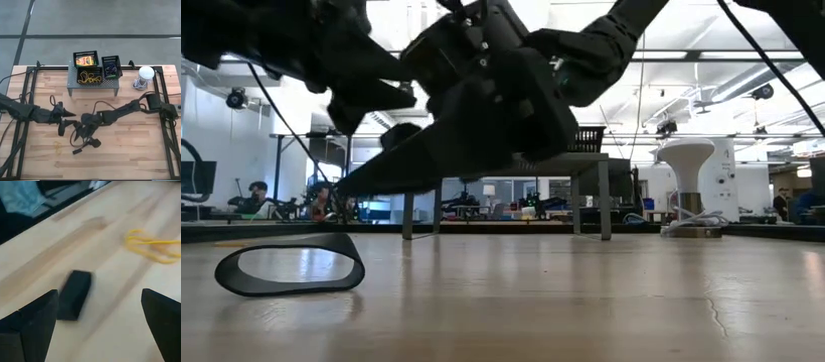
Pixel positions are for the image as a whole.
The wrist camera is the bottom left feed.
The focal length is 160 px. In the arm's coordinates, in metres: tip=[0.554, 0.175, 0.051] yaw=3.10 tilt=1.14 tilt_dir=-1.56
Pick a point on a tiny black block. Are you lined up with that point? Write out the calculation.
Tiny black block: at (74, 295)
Going straight down, the gripper lands at: (106, 330)
Offset right in the picture ≈ -0.025 m
Offset up in the picture ≈ 0.022 m
Picture right, in the arm's axes = (cos(yaw), sin(yaw)) = (cos(3.10), sin(3.10)) = (-0.999, 0.042)
Picture up, in the arm's axes = (-sin(yaw), cos(yaw)) = (-0.042, -0.999)
Move = offset right * picture right + offset up * picture up = -0.025 * (-0.999, 0.042) + 0.022 * (-0.042, -0.999) = (0.024, -0.023) m
New position = tip + move = (0.554, 0.175) + (0.024, -0.023) = (0.578, 0.152) m
Distance to move = sqrt(0.024^2 + (-0.023)^2) = 0.033 m
Lined up (within 0.02 m)? 0.033 >= 0.02, so no
